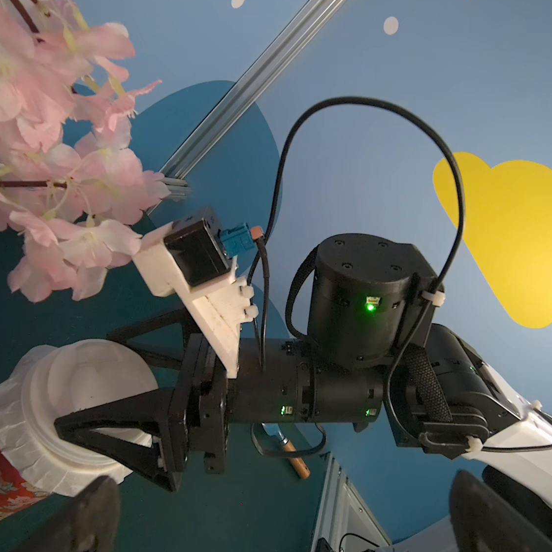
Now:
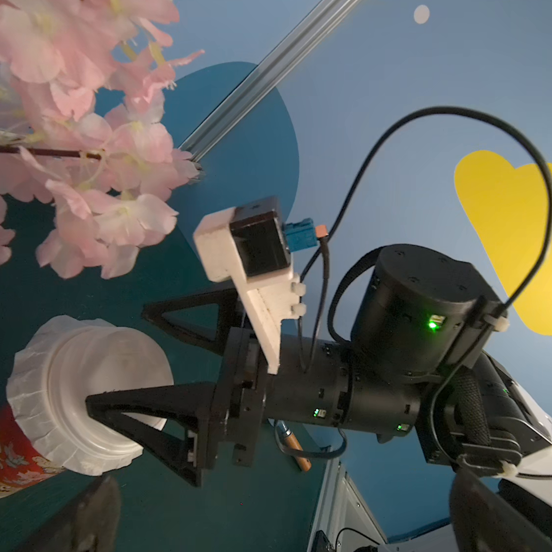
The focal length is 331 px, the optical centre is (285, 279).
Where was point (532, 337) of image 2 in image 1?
[519, 330]
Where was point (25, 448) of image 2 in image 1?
[13, 476]
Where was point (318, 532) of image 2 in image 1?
[320, 539]
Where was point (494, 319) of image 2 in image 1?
moved
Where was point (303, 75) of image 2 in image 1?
[280, 89]
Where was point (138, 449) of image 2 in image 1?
[119, 466]
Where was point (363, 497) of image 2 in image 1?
[366, 503]
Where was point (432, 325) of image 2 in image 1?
moved
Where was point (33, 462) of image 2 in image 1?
[22, 487]
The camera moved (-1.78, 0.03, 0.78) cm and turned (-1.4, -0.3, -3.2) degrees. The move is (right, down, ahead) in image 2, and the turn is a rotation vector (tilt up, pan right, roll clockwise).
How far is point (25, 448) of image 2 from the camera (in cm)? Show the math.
Match in image 1: (13, 476)
Lens distortion: small, but non-square pixels can throw off triangulation
Estimated depth: about 22.6 cm
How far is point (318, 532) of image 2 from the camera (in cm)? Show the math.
Match in image 1: (320, 539)
Lens distortion: small, but non-square pixels can throw off triangulation
Estimated depth: about 59.9 cm
